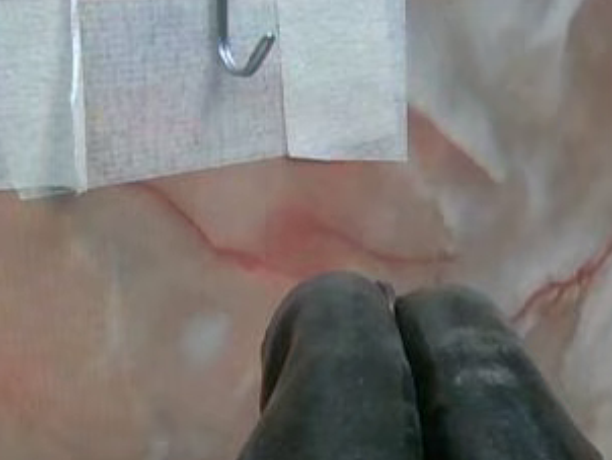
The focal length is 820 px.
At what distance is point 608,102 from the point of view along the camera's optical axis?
0.233m

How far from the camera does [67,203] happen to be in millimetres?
156

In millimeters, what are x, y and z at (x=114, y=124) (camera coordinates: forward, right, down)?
(156, -36, -20)

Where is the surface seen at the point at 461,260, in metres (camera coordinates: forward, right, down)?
(0.220, 0.042, 0.008)

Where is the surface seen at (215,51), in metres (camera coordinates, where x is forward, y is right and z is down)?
(0.161, -0.017, -0.035)

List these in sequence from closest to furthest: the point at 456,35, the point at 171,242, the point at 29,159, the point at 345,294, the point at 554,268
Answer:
1. the point at 345,294
2. the point at 29,159
3. the point at 171,242
4. the point at 456,35
5. the point at 554,268

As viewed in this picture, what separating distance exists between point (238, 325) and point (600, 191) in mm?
125

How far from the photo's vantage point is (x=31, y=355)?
16.1 cm

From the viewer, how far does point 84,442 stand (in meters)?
0.173

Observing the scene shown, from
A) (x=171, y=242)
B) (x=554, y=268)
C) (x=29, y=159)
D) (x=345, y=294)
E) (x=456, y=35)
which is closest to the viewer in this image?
(x=345, y=294)

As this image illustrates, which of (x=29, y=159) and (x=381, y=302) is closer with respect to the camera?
(x=381, y=302)

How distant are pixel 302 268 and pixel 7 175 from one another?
70 mm

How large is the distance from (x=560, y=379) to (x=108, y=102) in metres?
0.179

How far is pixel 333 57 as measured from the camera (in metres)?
0.175

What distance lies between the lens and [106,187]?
0.521 ft

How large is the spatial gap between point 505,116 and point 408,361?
0.145 meters

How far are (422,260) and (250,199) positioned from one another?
56mm

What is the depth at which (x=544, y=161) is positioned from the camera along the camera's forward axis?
0.741ft

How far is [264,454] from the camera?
6.4 cm

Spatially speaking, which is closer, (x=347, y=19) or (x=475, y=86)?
(x=347, y=19)

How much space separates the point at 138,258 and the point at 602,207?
150 mm

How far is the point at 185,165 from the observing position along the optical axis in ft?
0.545

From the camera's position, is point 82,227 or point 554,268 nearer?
point 82,227
